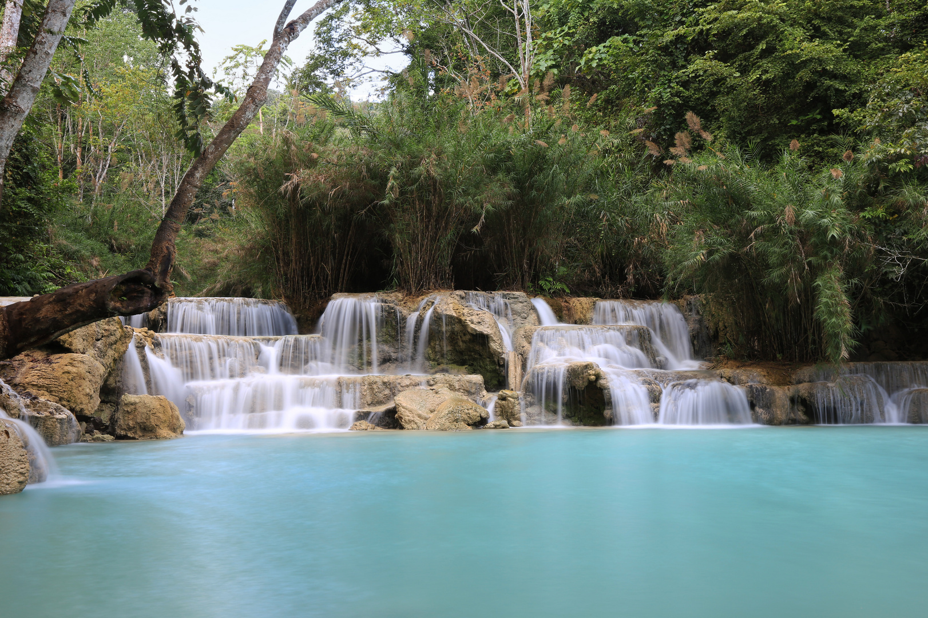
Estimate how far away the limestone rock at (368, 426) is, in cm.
727.7
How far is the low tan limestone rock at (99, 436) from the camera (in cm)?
651.2
